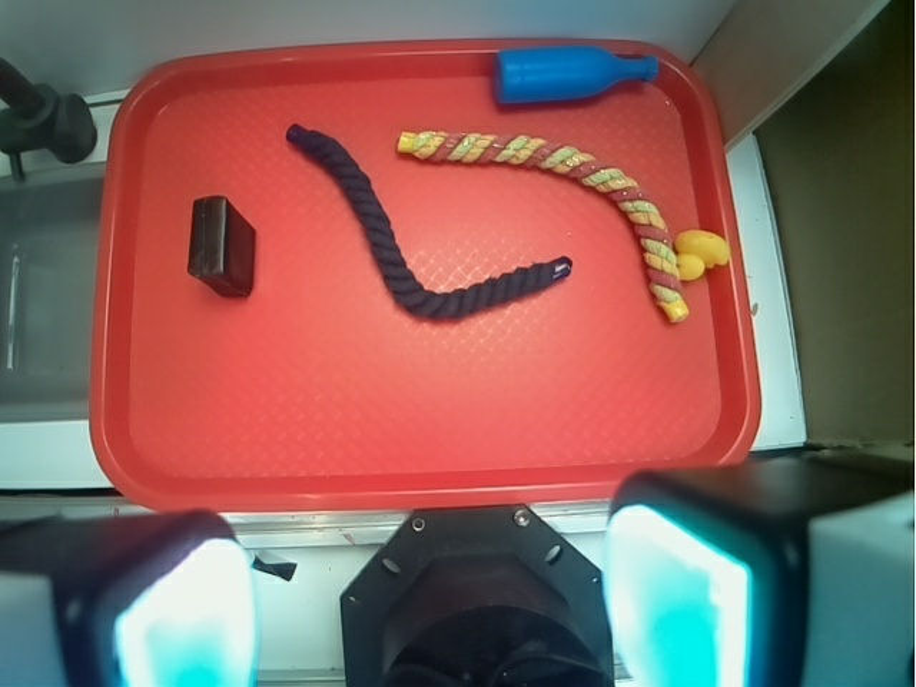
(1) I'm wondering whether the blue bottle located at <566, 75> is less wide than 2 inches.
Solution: Yes.
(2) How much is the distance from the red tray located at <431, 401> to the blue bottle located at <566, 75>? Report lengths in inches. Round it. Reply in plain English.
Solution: distance from the red tray located at <431, 401> to the blue bottle located at <566, 75> is roughly 9 inches
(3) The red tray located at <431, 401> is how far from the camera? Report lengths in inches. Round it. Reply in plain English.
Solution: By my estimate, the red tray located at <431, 401> is 12 inches from the camera.
